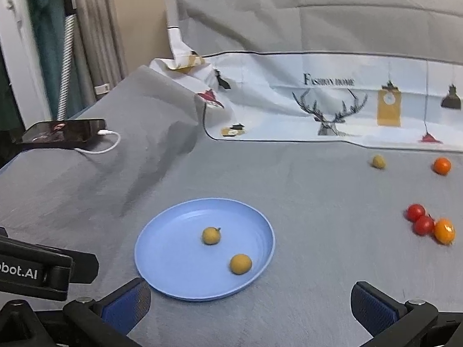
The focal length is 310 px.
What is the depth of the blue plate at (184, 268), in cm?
44.4
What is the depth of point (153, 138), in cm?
53.7
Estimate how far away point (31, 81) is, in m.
0.884
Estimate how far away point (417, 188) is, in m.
0.532
